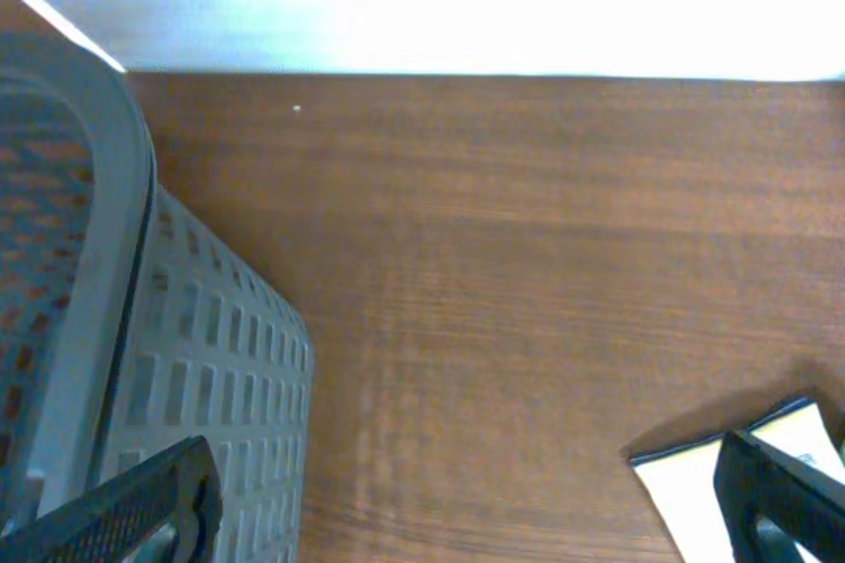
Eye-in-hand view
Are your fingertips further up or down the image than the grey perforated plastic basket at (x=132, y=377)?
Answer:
down
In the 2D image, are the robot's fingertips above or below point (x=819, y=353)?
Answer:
below
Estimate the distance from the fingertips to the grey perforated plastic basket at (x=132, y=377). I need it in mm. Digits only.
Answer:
152
